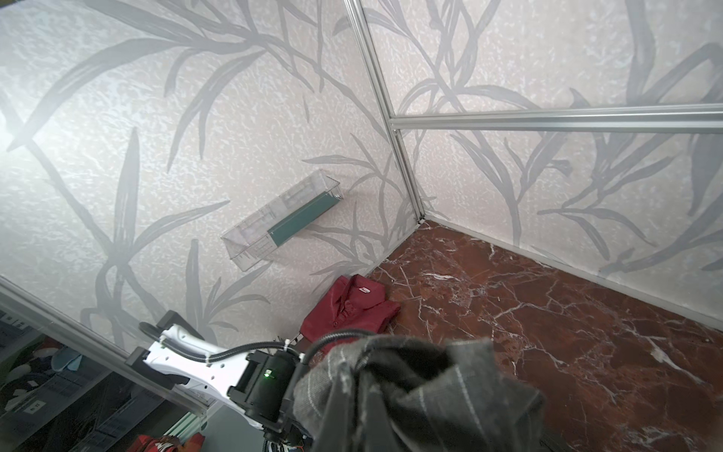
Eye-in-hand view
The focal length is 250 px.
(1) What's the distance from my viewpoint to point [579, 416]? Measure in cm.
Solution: 46.4 cm.
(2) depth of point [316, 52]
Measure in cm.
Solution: 72.0 cm.
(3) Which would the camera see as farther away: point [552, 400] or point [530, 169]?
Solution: Point [530, 169].
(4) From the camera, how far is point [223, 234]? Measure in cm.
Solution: 73.1 cm.
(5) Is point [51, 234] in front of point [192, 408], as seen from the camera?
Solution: Yes.
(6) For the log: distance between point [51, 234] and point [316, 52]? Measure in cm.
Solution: 74.6 cm.
